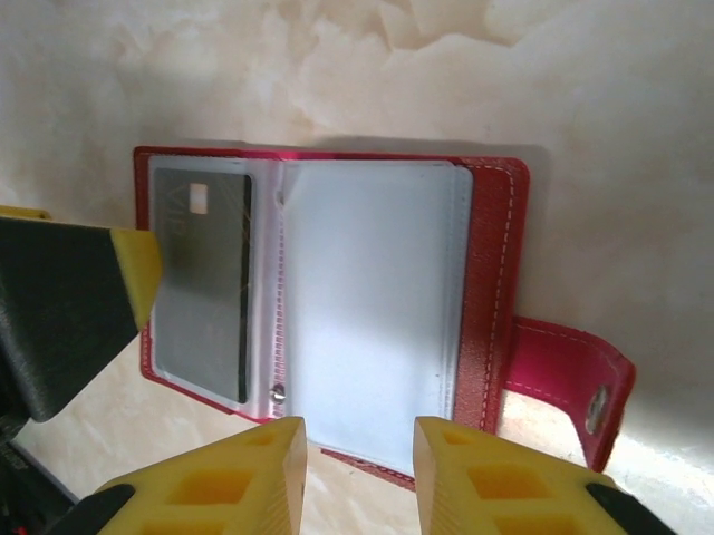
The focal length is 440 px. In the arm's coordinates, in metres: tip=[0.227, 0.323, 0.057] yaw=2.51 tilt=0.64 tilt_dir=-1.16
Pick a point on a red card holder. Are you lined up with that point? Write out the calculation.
Red card holder: pixel (556, 365)
Where the gripper would land if it went straight down: (442, 370)
Offset right in the picture ~ 0.032 m
Offset up in the picture ~ 0.007 m
Picture right, in the arm's axes = (cos(yaw), sin(yaw)) = (cos(2.51), sin(2.51)) = (-0.807, 0.590)
Picture up, in the arm's axes = (-sin(yaw), cos(yaw)) = (-0.590, -0.807)
Move = offset right * picture right + offset up * picture up = 0.032 * (-0.807, 0.590) + 0.007 * (-0.590, -0.807) = (-0.030, 0.013) m
New position = tip + move = (0.227, 0.323) + (-0.030, 0.013) = (0.197, 0.336) m
Distance to move = sqrt((-0.030)**2 + 0.013**2) = 0.033 m
Lined up (within 0.02 m)? 0.033 >= 0.02, so no
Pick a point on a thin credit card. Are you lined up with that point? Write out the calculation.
Thin credit card: pixel (199, 206)
Where the gripper would land if it went straight down: (442, 370)
Offset right in the picture ~ -0.094 m
Offset up in the picture ~ 0.049 m
Picture right, in the arm's axes = (cos(yaw), sin(yaw)) = (cos(2.51), sin(2.51)) = (-0.807, 0.590)
Picture up, in the arm's axes = (-sin(yaw), cos(yaw)) = (-0.590, -0.807)
Move = offset right * picture right + offset up * picture up = -0.094 * (-0.807, 0.590) + 0.049 * (-0.590, -0.807) = (0.047, -0.095) m
New position = tip + move = (0.227, 0.323) + (0.047, -0.095) = (0.274, 0.228) m
Distance to move = sqrt(0.047**2 + (-0.095)**2) = 0.106 m
Lined up (within 0.02 m)? 0.106 >= 0.02, so no
